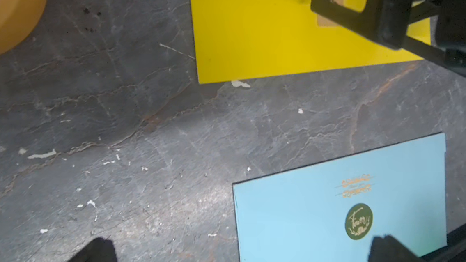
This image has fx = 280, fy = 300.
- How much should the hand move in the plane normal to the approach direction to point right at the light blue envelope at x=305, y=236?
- 5.2 cm to the right; 11.0 cm down
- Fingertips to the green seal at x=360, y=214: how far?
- about 18.6 cm
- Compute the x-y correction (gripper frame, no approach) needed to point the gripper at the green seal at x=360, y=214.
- 10.4 cm to the right; 11.0 cm down
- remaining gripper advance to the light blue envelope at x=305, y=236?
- about 8.7 cm
